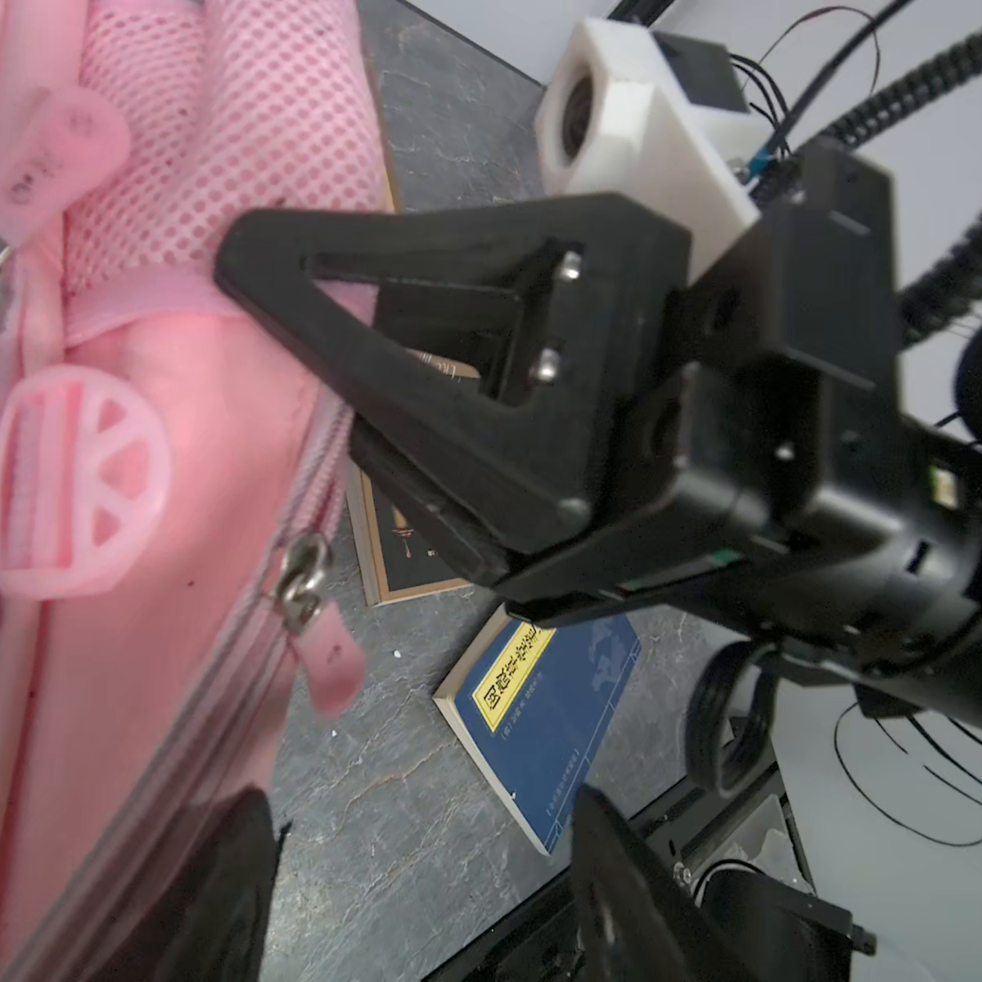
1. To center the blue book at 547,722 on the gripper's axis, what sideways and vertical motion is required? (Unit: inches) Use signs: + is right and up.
[3.4, -8.3]
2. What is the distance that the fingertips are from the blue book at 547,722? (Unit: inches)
12.2
